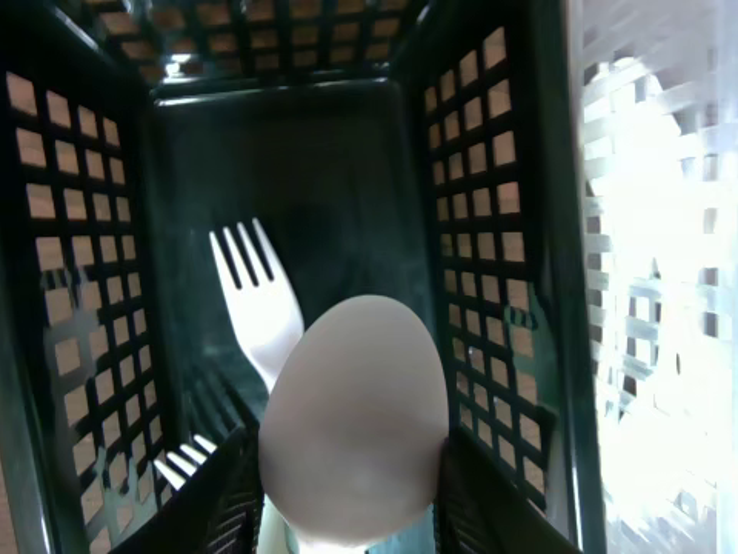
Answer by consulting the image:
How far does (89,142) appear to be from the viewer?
0.146 m

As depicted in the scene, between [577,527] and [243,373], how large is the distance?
0.121 m

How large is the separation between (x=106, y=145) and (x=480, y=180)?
0.118 m

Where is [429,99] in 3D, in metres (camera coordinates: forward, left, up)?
(0.177, -0.021, 0.063)

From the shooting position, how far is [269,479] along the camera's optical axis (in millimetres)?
93

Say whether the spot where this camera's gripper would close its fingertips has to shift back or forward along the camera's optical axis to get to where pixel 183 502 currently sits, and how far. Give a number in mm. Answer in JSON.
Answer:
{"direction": "back", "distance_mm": 23}

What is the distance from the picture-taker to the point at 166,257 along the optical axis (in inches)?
7.16

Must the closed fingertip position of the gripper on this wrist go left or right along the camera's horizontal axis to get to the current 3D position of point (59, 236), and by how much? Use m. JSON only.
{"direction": "left", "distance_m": 0.075}

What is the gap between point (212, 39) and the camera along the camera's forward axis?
0.146 m

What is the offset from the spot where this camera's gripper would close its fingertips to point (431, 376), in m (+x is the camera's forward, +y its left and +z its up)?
(0.001, -0.018, 0.015)

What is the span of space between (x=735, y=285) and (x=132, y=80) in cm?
24.3

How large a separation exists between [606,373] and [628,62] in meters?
0.122

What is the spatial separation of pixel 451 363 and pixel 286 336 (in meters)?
0.063

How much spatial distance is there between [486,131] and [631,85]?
92mm

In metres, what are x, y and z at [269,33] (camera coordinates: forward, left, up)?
(0.148, 0.030, 0.073)

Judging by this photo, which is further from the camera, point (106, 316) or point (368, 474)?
point (106, 316)

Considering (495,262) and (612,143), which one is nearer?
(495,262)

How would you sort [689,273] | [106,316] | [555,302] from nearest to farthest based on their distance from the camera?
1. [555,302]
2. [106,316]
3. [689,273]

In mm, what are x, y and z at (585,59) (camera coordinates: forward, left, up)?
(197, -83, 84)

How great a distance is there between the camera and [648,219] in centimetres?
20.0

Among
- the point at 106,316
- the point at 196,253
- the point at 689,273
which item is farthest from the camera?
the point at 689,273

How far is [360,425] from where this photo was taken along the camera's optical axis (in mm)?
94

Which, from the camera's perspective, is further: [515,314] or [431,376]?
[515,314]

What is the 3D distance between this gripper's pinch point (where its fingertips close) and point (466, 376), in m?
0.095

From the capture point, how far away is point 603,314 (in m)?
0.202

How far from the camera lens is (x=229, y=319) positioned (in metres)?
0.187

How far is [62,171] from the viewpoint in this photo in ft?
0.428
